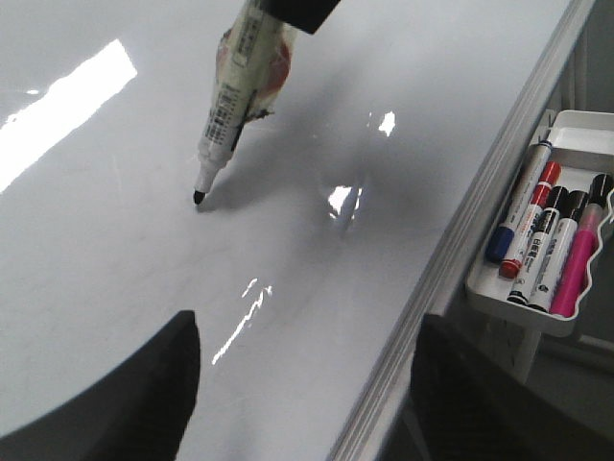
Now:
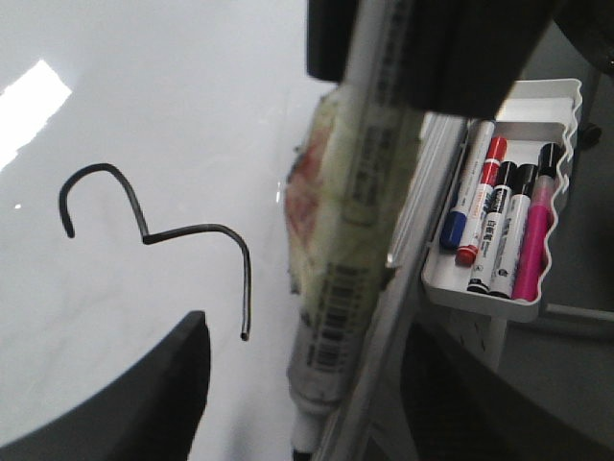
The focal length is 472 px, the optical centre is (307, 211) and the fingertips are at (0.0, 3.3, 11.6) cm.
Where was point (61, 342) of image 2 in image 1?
[187, 279]
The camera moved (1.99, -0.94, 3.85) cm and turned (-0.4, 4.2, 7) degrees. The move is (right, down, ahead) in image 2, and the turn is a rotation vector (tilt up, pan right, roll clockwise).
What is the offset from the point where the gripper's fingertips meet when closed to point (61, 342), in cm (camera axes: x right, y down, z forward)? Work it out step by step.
In image 1: (187, 279)
Lens distortion: small
Corrected for the turn = (187, 279) rotated by (0.4, -4.2, -7) degrees = (159, 294)
Parallax in x = 159 - 61 = 98 px
Pixels from centre = 159 - 307 = -148 px
Depth = (focal length × move right - pixels from centre × move ahead) / parallax = (472 × 1.99 - (-148) × 3.85) / 98 = (939.28 - (-569.8)) / 98 = 1509.08 / 98 = 15.4 cm
Right of the camera = (x - centre x) × depth / focal length = (61 - 307) × 15.4 / 472 = -8.0 cm
Down from the camera = (y - centre y) × depth / focal length = (342 - 211) × 15.4 / 472 = 4.3 cm
From the fingertips = (right, down, depth) - fingertips = (-8.0, 4.3, 15.4) - (0.0, 3.3, 11.6) = (-8.0, 1.0, 3.8) cm
Would the fingertips close on that exact spot? no
